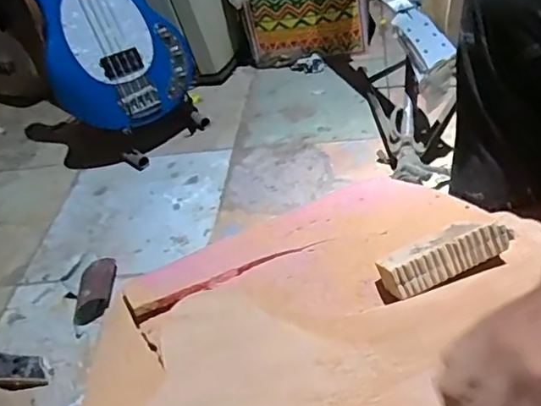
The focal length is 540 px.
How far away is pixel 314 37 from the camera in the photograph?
1.548 m

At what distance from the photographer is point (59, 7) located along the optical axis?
1.244 m

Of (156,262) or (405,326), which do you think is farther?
(156,262)

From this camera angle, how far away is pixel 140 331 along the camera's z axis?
537 millimetres

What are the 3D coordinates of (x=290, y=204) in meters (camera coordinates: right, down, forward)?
(0.050, 0.004, 1.216)

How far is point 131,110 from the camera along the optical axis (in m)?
1.369

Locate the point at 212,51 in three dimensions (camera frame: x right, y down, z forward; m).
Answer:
(-0.150, -0.412, 1.543)

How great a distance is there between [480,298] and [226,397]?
0.214m

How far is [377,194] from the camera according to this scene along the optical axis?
61.9cm

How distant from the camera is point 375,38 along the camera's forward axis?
5.200 ft

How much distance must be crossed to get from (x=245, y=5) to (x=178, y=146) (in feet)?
1.341

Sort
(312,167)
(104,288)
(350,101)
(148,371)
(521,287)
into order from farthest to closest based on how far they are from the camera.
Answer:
(350,101) > (312,167) > (104,288) > (148,371) > (521,287)

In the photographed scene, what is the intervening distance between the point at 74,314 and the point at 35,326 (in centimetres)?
8.7

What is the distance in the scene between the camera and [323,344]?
1.350 feet

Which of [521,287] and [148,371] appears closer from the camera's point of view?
[521,287]

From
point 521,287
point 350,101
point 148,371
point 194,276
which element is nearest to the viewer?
point 521,287

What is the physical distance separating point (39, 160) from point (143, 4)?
1.676 ft

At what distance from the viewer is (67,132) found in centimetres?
159.8

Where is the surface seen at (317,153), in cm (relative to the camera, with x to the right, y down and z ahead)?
(11.9, -11.8, 131.2)

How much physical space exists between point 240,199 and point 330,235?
71.2 cm

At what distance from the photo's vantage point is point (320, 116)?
143.5cm

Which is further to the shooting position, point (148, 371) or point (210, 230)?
point (210, 230)

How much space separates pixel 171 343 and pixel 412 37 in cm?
86.7
